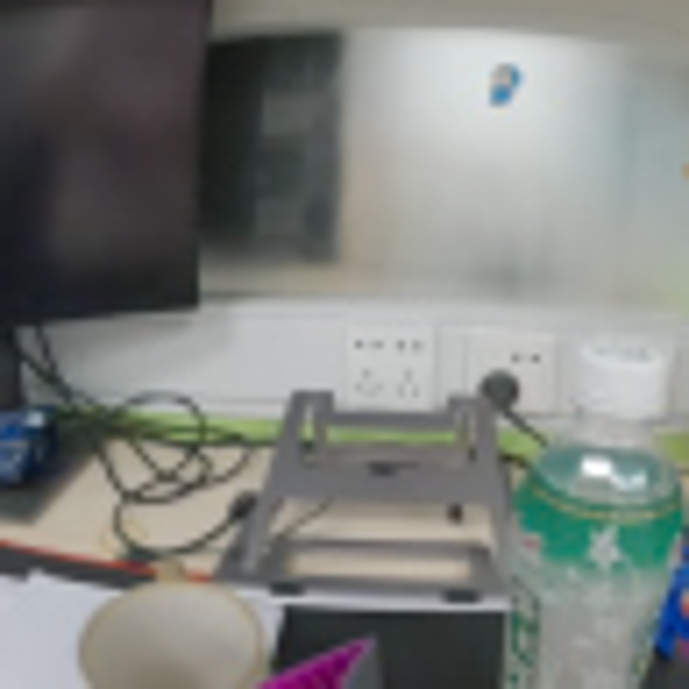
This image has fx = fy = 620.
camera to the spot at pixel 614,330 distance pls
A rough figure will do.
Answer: 21 inches
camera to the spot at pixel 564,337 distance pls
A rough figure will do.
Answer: 21 inches
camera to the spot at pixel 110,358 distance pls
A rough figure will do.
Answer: 25 inches
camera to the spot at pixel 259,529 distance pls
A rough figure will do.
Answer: 18 inches
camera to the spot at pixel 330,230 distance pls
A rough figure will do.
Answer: 23 inches
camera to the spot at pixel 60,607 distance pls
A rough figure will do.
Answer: 15 inches
